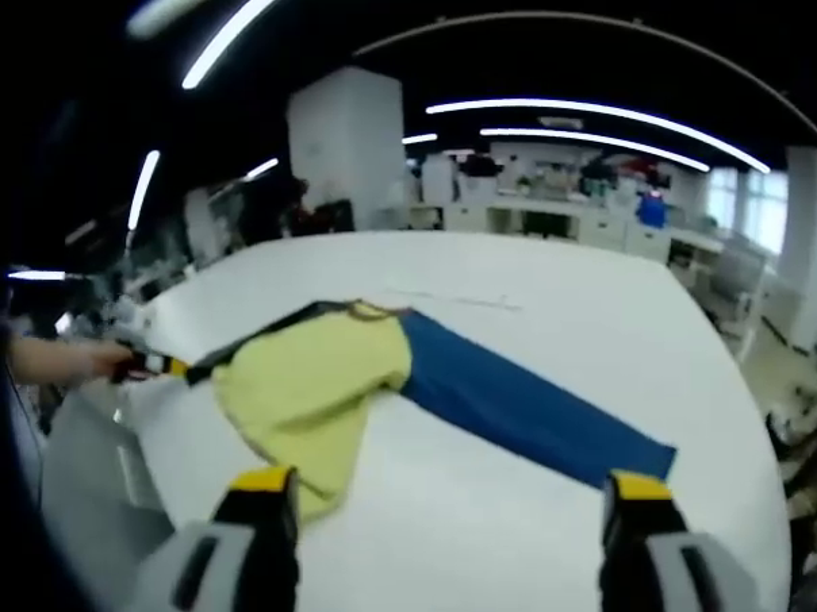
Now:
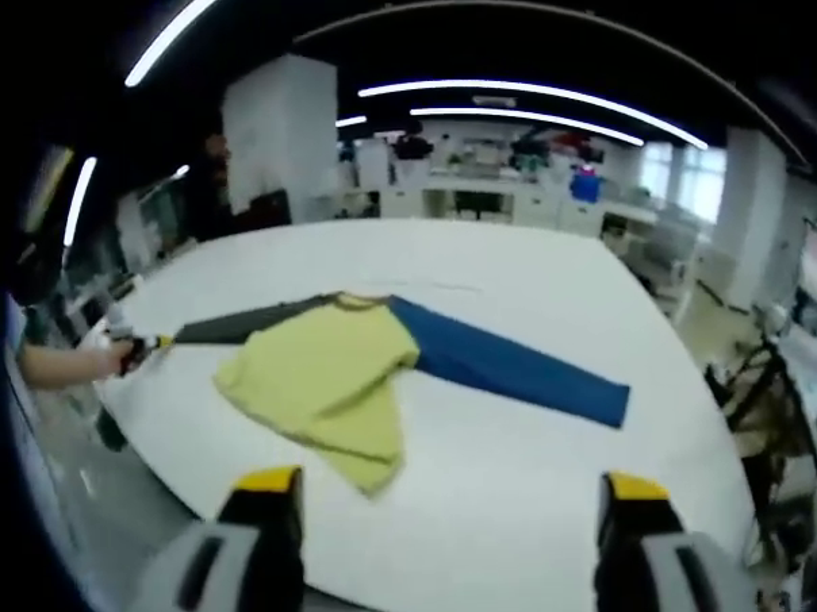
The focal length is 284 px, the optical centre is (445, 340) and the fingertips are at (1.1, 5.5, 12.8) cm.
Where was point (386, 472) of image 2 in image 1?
[321, 506]
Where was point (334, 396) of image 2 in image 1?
[299, 409]
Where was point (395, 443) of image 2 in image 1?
[344, 477]
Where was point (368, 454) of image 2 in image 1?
[309, 483]
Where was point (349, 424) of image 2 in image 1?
[304, 444]
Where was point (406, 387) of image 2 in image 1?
[382, 413]
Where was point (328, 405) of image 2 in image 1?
[288, 418]
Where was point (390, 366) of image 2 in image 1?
[370, 385]
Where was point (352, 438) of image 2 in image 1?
[300, 459]
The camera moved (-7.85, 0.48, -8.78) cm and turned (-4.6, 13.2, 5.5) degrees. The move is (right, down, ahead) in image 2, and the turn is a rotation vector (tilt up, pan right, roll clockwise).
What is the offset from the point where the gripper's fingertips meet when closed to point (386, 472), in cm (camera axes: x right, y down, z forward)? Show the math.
Same point in image 1: (321, 506)
Lens distortion: too large to triangulate
Depth ≈ 26.8 cm
Right of the camera ≈ -6.2 cm
Down from the camera ≈ 13.7 cm
From the fingertips = (right, down, depth) − fingertips = (-6.2, 13.7, 26.8) − (1.1, 5.5, 12.8) = (-7.3, 8.2, 14.0) cm
Between the fingers? no
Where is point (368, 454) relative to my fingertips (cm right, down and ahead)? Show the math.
Same point in image 1: (309, 483)
Lens distortion: too large to triangulate
Depth ≈ 28.0 cm
Right of the camera ≈ -8.3 cm
Down from the camera ≈ 12.3 cm
From the fingertips = (right, down, depth) − fingertips = (-8.3, 12.3, 28.0) − (1.1, 5.5, 12.8) = (-9.4, 6.8, 15.2) cm
Between the fingers? no
